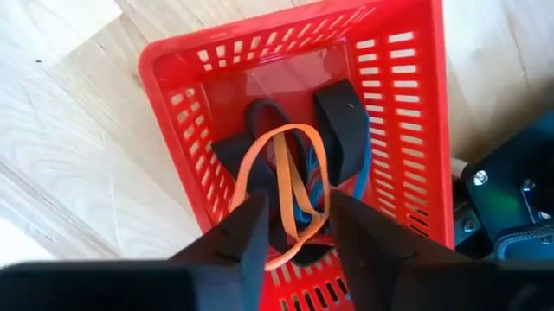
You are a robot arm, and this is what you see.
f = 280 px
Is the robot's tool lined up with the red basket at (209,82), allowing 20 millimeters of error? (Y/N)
N.
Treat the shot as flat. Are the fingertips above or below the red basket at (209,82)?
In the shot, the fingertips are below the red basket at (209,82).
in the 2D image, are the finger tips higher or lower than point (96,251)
In the 2D image, the finger tips appear higher than point (96,251).
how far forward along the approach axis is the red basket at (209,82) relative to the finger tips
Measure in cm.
Close to 5.6 centimeters.
